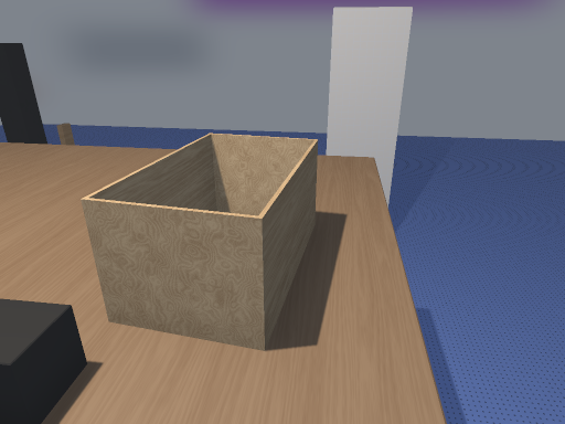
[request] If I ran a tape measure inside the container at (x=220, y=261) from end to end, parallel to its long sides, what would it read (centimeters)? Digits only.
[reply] 24.9
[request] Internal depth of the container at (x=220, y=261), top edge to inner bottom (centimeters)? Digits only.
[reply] 12.2
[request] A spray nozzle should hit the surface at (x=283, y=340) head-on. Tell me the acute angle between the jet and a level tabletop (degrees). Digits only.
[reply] 90
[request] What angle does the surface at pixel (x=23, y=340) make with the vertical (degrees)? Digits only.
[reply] 89
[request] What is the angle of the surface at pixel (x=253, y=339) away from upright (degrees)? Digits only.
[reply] 0
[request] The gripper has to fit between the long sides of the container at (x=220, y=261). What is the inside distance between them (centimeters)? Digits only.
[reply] 14.7
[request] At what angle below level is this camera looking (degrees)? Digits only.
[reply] 24
